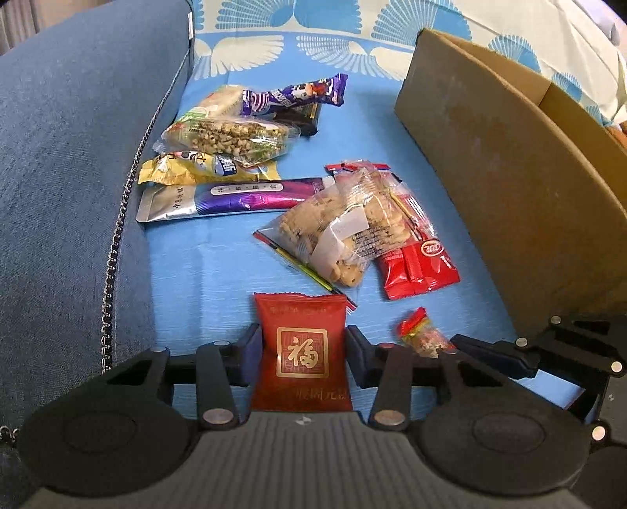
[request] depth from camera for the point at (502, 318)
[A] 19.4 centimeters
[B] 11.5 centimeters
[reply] [A]
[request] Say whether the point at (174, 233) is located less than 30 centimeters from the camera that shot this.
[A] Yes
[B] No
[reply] [A]
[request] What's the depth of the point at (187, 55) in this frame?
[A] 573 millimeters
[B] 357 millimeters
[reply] [B]
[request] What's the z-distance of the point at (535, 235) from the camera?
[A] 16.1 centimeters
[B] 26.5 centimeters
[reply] [A]
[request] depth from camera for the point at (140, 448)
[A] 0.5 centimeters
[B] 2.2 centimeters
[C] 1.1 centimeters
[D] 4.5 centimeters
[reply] [D]
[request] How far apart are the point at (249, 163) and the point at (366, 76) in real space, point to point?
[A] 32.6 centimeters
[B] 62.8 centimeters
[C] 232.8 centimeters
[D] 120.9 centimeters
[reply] [A]
